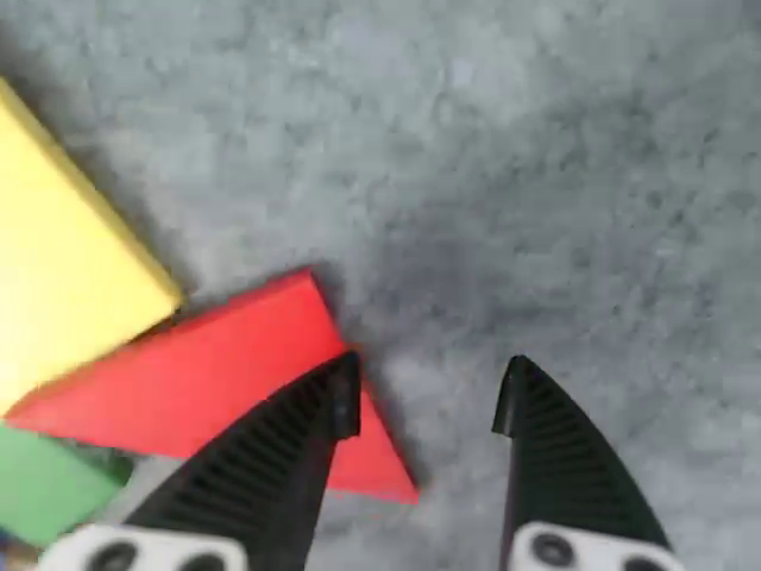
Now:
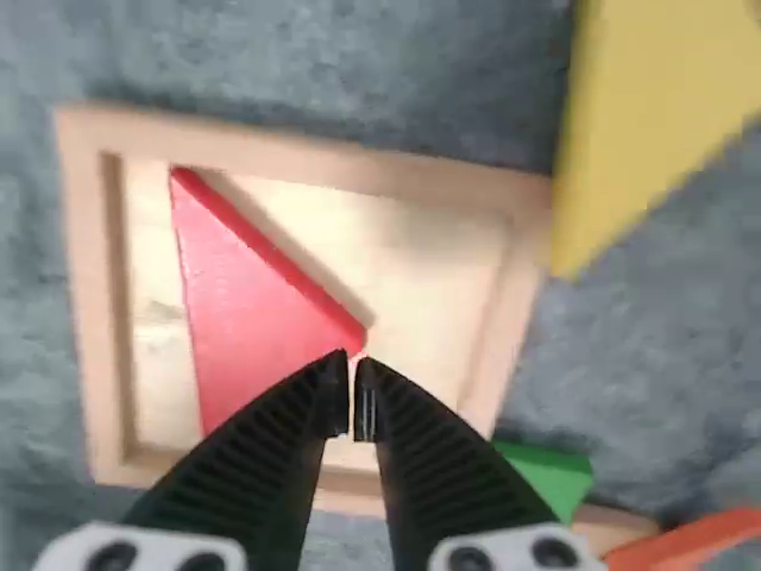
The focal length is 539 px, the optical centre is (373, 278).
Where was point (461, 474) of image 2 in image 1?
on the gripper
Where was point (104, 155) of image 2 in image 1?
out of view
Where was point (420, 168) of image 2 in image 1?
out of view
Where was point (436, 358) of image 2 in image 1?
out of view
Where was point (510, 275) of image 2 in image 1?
out of view
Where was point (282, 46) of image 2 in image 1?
out of view
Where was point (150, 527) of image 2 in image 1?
on the gripper
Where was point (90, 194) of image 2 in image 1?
out of view
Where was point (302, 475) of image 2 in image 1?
on the gripper
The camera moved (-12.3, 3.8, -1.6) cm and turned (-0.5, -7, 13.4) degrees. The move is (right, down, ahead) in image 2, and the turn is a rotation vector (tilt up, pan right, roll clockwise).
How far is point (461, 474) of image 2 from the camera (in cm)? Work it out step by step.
In image 1: it moves with the camera, so can't triangulate
Estimated depth ≈ 9.0 cm
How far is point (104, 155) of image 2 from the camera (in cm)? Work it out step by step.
In image 1: out of view, so can't triangulate
Estimated depth ≈ 13.5 cm
